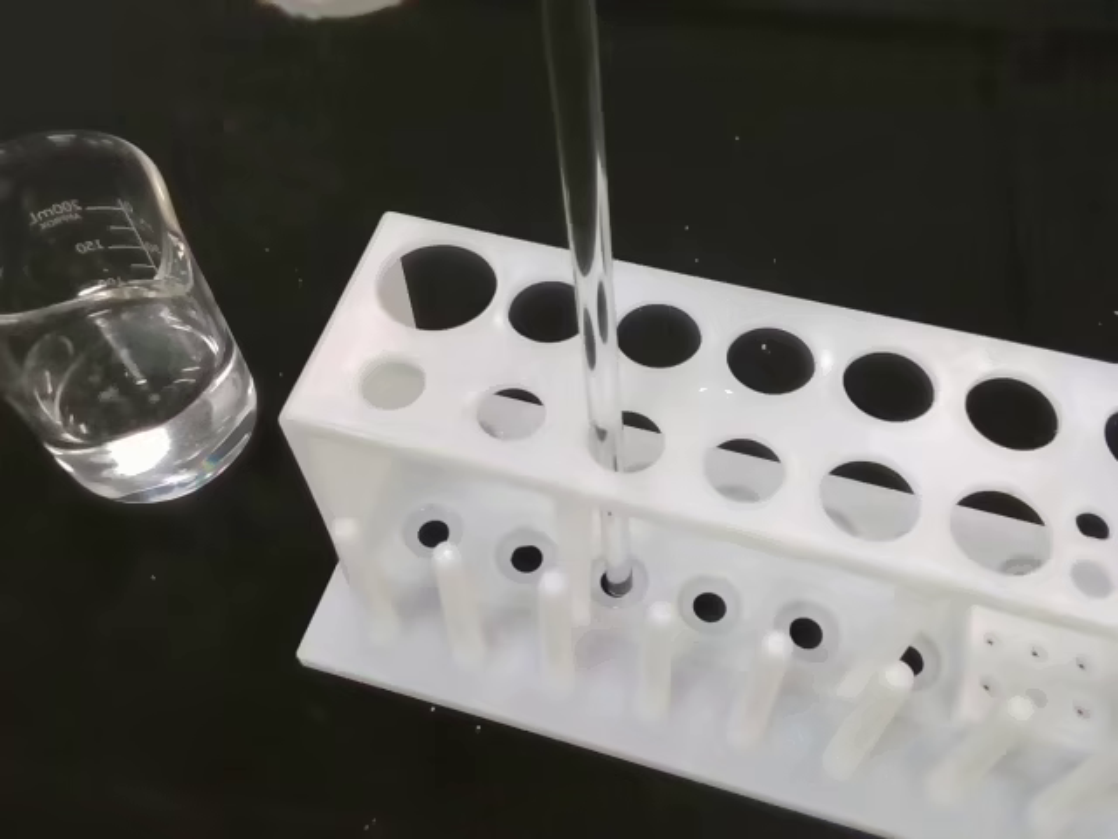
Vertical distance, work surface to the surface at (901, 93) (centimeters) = 0.0
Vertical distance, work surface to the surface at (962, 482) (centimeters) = 8.8
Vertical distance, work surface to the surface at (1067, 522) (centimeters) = 8.7
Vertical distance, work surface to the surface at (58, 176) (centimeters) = 8.4
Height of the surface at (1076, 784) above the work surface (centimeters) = 2.3
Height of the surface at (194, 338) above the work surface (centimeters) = 6.1
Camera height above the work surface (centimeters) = 30.1
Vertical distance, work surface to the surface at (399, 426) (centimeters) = 8.9
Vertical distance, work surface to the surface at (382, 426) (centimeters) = 8.9
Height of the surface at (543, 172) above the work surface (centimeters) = 0.0
